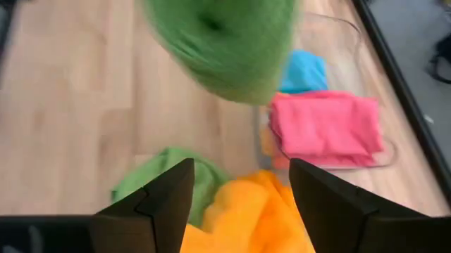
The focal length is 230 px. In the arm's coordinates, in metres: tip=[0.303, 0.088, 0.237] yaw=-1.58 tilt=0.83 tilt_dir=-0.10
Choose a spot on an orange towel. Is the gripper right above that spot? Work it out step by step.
Orange towel: at (252, 224)
Going straight down, the gripper lands at: (217, 211)
Gap right in the picture: about 0.041 m
Gap up in the picture: about -0.015 m
Picture right, in the arm's axes = (cos(yaw), sin(yaw)) = (cos(-1.58), sin(-1.58)) = (-0.009, -1.000)
Picture up, in the arm's axes = (-sin(yaw), cos(yaw)) = (1.000, -0.009)
Move = gap right * picture right + gap up * picture up = 0.041 * (-0.009, -1.000) + (-0.015) * (1.000, -0.009) = (-0.015, -0.041) m
New position = tip + move = (0.303, 0.088) + (-0.015, -0.041) = (0.288, 0.047) m
Length of the move = sqrt((-0.015)^2 + (-0.041)^2) = 0.044 m
Lined up (within 0.02 m)? 0.044 >= 0.02, so no
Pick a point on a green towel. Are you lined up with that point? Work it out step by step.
Green towel: at (210, 178)
Going straight down, the gripper lands at: (217, 211)
Gap right in the picture: about -0.007 m
Gap up in the picture: about 0.049 m
Picture right, in the arm's axes = (cos(yaw), sin(yaw)) = (cos(-1.58), sin(-1.58)) = (-0.009, -1.000)
Picture up, in the arm's axes = (-sin(yaw), cos(yaw)) = (1.000, -0.009)
Move = gap right * picture right + gap up * picture up = -0.007 * (-0.009, -1.000) + 0.049 * (1.000, -0.009) = (0.049, 0.007) m
New position = tip + move = (0.303, 0.088) + (0.049, 0.007) = (0.352, 0.095) m
Length of the move = sqrt(0.049^2 + 0.007^2) = 0.049 m
Lined up (within 0.02 m)? 0.049 >= 0.02, so no
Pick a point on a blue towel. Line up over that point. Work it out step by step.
Blue towel: at (304, 78)
Going straight down, the gripper lands at: (217, 211)
Gap right in the picture: about 0.152 m
Gap up in the picture: about 0.224 m
Picture right, in the arm's axes = (cos(yaw), sin(yaw)) = (cos(-1.58), sin(-1.58)) = (-0.009, -1.000)
Picture up, in the arm's axes = (-sin(yaw), cos(yaw)) = (1.000, -0.009)
Move = gap right * picture right + gap up * picture up = 0.152 * (-0.009, -1.000) + 0.224 * (1.000, -0.009) = (0.223, -0.154) m
New position = tip + move = (0.303, 0.088) + (0.223, -0.154) = (0.526, -0.066) m
Length of the move = sqrt(0.223^2 + (-0.154)^2) = 0.271 m
Already lined up (within 0.02 m)? 0.271 >= 0.02, so no
